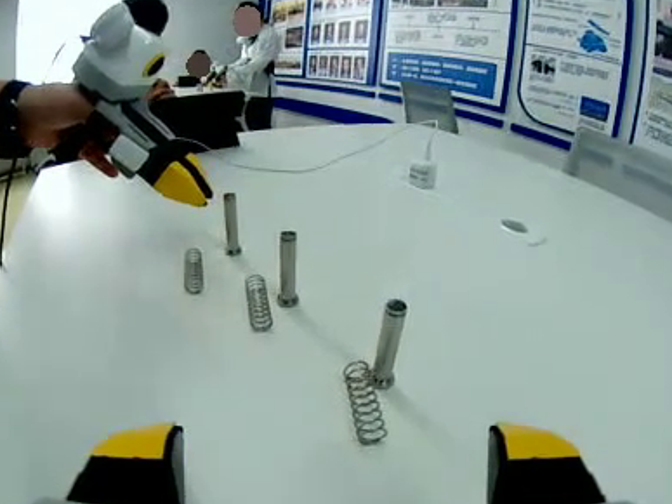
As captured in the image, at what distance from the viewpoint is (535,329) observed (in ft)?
0.863

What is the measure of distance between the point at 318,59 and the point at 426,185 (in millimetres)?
3408

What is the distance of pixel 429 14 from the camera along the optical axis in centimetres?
221.2

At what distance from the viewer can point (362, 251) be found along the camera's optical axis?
0.359m

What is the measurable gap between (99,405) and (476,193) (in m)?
0.570

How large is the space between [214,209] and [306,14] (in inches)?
150.69

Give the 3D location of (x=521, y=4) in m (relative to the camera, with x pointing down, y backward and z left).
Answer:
(-1.511, -1.640, -1.126)

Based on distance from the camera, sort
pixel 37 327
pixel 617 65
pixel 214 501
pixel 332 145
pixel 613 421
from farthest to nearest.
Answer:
pixel 617 65 > pixel 332 145 > pixel 37 327 > pixel 613 421 > pixel 214 501

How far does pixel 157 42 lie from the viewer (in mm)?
248

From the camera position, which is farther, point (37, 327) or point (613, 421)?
point (37, 327)

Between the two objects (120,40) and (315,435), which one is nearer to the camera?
(315,435)

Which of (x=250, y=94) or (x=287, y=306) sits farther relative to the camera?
(x=250, y=94)

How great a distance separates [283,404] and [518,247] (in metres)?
0.333

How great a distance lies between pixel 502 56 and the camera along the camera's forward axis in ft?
6.218

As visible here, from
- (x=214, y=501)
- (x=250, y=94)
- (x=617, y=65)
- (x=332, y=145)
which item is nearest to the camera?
(x=214, y=501)

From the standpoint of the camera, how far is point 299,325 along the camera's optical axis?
0.831 feet

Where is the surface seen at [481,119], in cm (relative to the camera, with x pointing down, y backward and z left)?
(-88.4, -218.3, -96.5)

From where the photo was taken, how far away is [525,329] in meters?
0.262

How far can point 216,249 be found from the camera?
1.121 ft

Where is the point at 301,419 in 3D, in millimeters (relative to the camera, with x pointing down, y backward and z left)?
(90, -183, 19)

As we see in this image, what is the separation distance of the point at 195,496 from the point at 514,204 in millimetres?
571

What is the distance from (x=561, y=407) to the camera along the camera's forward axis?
19.0 cm

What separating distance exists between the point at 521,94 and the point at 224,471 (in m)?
2.359
